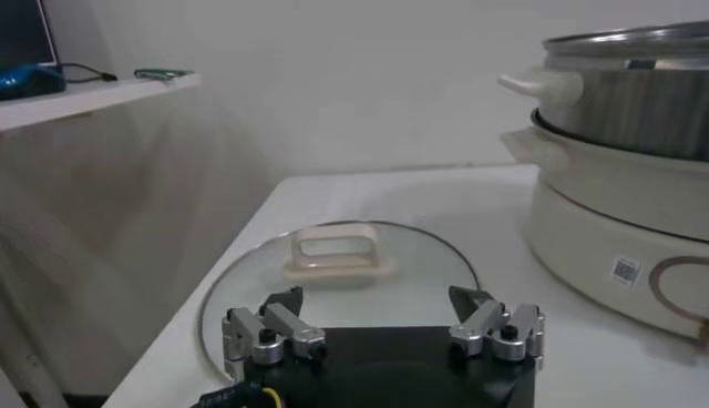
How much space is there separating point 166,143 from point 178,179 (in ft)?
0.248

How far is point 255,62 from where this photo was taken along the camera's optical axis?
0.646 m

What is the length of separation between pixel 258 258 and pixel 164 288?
57.6 centimetres

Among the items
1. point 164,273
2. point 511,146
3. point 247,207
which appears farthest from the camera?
point 164,273

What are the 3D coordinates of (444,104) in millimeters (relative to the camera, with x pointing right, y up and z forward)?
(152, 179, 637)

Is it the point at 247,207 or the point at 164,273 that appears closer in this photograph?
the point at 247,207

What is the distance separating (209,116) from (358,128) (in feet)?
0.944

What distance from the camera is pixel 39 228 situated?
852 mm

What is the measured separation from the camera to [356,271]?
1.187 ft

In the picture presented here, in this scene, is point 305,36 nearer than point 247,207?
Yes

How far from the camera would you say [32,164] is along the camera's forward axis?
30.80 inches

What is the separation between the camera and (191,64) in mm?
660

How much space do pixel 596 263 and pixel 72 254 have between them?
106.1 centimetres

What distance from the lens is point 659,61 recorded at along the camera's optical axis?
0.751ft

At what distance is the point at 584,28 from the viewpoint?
56.2 centimetres

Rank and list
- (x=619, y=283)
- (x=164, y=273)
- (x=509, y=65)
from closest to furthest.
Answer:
(x=619, y=283)
(x=509, y=65)
(x=164, y=273)

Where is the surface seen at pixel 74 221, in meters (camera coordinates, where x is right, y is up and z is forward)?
(-0.654, -0.032, 0.831)

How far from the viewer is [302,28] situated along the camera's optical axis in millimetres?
613

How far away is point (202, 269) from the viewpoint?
2.779 feet

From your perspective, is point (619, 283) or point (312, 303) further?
point (312, 303)

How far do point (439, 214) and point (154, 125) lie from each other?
582mm

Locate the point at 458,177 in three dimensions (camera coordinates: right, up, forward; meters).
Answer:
(0.173, 0.051, 0.630)

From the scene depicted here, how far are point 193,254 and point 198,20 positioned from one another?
48.9cm
